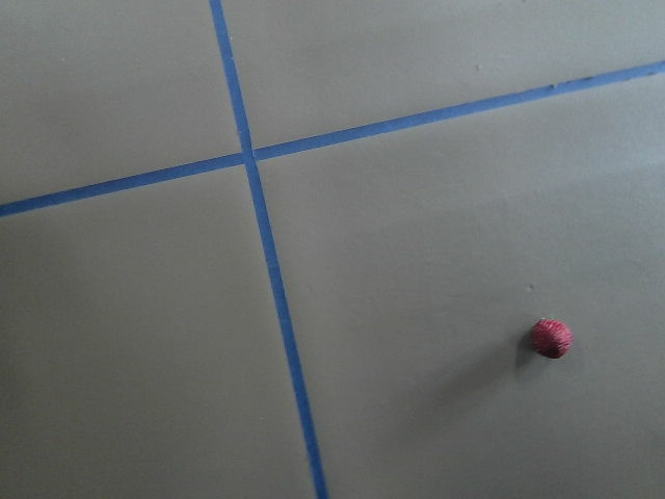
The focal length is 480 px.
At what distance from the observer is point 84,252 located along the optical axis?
39.3 cm

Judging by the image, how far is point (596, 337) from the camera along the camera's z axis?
0.40 meters

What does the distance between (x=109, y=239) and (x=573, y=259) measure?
0.38m

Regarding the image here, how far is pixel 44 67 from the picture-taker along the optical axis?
399 millimetres

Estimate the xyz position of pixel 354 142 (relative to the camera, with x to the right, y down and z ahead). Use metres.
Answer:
(0.018, -0.091, 0.404)

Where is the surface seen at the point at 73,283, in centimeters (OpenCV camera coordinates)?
(-21.0, 2.5, 39.1)

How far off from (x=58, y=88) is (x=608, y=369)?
51.2 centimetres

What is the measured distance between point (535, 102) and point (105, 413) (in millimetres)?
438

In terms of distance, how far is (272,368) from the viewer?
39.3 cm

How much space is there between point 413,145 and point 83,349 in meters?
0.32

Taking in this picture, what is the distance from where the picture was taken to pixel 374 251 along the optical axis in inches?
15.75

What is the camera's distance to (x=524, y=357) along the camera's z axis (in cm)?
40.0

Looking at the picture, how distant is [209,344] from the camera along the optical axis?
39.2cm

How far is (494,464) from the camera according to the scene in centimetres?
39.5

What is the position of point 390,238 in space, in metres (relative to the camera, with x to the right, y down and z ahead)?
(0.047, -0.011, 0.401)

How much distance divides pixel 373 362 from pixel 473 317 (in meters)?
0.09

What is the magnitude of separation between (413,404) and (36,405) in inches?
11.91

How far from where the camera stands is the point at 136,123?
399 millimetres
